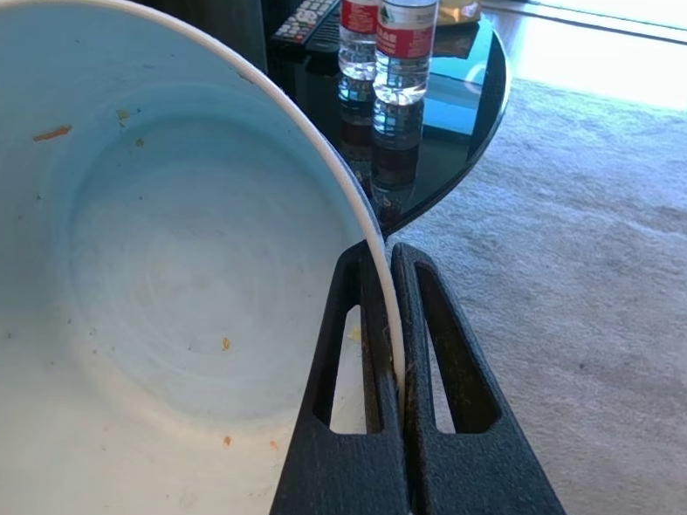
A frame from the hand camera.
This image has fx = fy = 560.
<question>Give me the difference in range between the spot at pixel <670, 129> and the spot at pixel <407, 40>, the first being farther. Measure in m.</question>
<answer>0.81</answer>
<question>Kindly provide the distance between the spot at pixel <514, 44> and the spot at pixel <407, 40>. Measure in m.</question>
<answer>1.26</answer>
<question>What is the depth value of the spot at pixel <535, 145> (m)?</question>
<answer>1.37</answer>
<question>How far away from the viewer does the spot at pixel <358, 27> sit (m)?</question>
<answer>0.67</answer>
